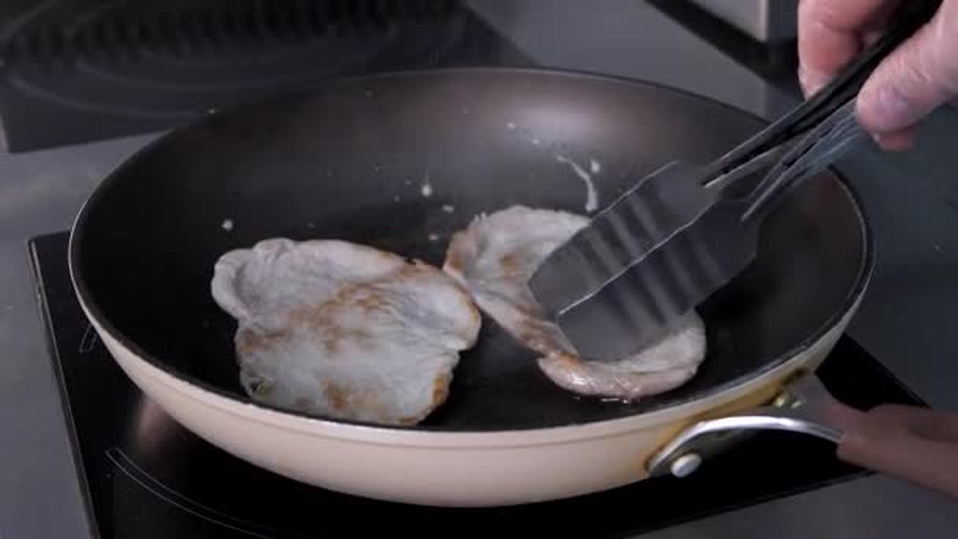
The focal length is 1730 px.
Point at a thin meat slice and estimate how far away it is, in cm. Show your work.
Position in the image: (344, 330)
Opposite edges: (215, 298), (457, 355)
Span in pixels = √((457 - 215)² + (355 - 298)²) = 249 px
True span ≈ 9.1 cm
Depth = focal length · true span / span in pixels = 1730 · 9.1 / 249 = 63.2 cm
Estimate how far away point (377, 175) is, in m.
0.72
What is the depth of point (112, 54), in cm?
87.4
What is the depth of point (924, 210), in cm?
71.7
